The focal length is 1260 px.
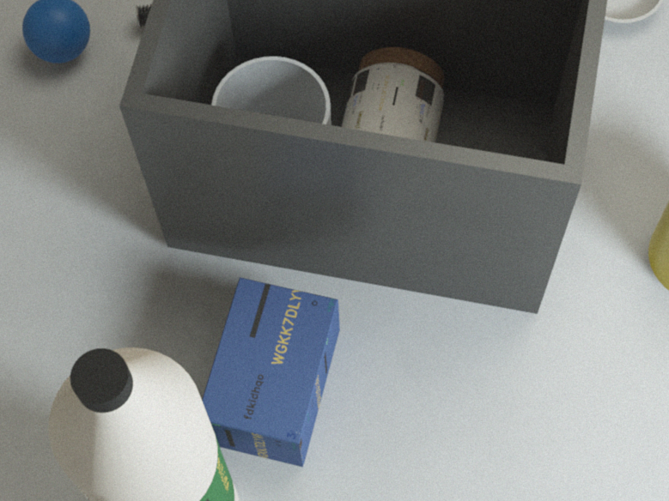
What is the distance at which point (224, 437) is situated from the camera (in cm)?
91.6

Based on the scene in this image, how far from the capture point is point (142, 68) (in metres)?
0.830

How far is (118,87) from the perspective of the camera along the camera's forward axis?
1.082 m

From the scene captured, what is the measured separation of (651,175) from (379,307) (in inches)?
9.95

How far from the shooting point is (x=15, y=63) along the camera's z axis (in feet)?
3.590

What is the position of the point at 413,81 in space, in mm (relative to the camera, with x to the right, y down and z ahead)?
(62, -132, 988)

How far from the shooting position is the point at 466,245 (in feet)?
2.956

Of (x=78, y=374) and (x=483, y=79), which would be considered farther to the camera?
(x=483, y=79)

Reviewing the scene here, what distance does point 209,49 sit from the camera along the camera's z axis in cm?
98.9

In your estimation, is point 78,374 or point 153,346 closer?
point 78,374

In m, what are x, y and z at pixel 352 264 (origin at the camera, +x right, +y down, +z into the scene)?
(0.014, 0.011, 0.973)

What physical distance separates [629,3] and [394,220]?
14.21 inches

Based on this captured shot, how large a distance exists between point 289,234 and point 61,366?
20.8 cm

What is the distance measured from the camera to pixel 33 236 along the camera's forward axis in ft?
3.362

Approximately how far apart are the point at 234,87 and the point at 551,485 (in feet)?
1.269

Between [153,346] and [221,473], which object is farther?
[153,346]

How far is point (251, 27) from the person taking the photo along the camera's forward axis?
104.6cm
